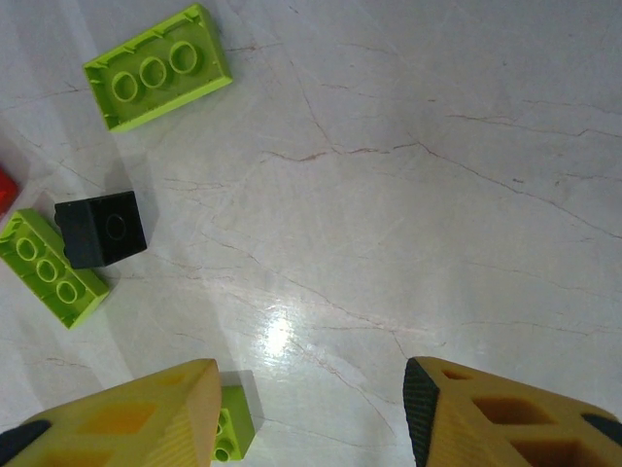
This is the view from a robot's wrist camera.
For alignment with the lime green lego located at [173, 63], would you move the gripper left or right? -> Left.
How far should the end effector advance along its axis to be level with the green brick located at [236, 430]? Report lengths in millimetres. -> Approx. 62 millimetres.
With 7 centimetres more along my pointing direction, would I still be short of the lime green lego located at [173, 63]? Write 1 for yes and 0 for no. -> 1
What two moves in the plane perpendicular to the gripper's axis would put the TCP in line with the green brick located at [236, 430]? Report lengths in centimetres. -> Left 3.8 centimetres / down 10.3 centimetres.
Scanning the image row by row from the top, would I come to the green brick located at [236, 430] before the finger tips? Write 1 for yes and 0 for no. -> 0.
